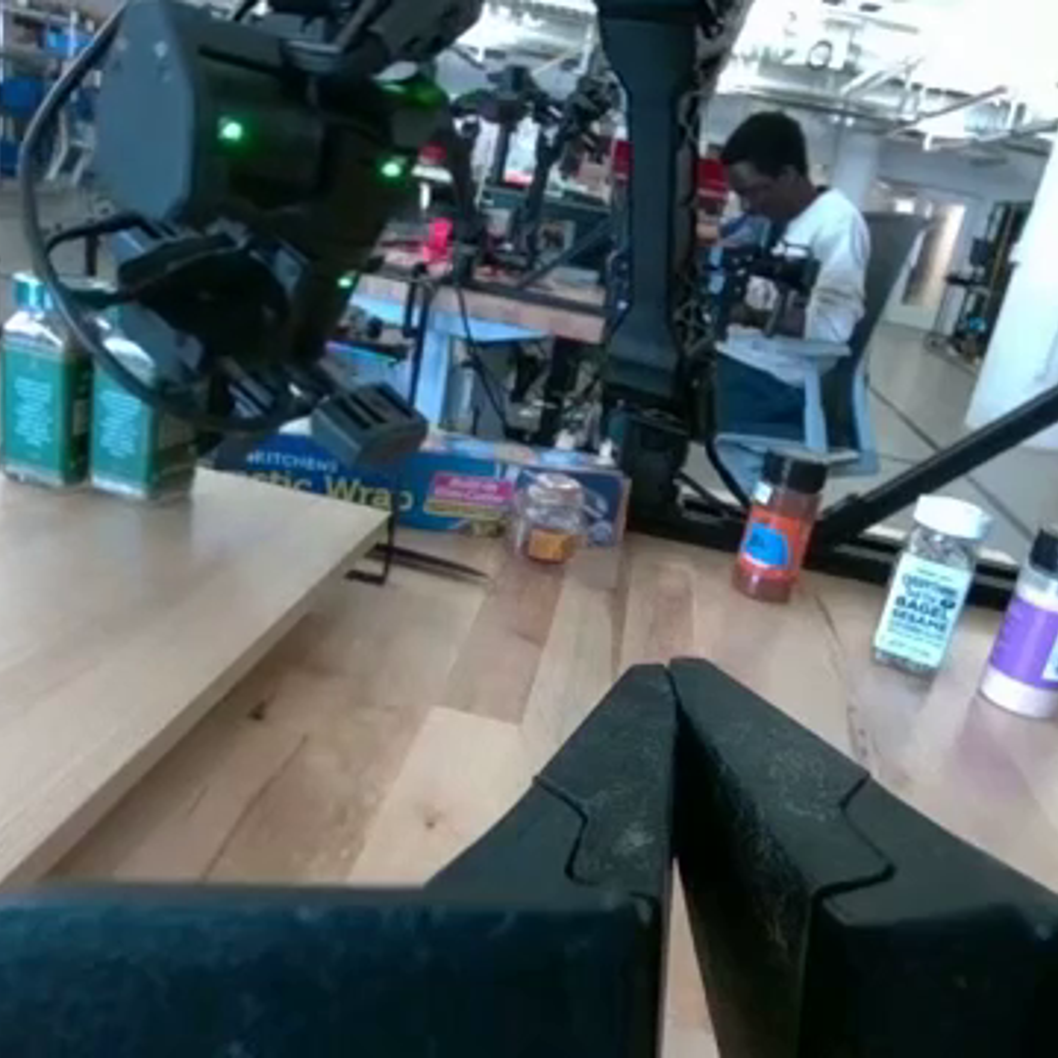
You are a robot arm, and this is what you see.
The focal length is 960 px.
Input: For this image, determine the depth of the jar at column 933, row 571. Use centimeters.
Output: about 58.4 cm
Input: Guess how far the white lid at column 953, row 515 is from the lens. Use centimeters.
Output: about 58.3 cm
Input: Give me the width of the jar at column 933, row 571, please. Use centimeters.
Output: about 4.5 cm
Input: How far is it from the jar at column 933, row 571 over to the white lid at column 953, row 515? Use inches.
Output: about 1.4 in
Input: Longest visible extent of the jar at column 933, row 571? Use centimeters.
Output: about 11.2 cm
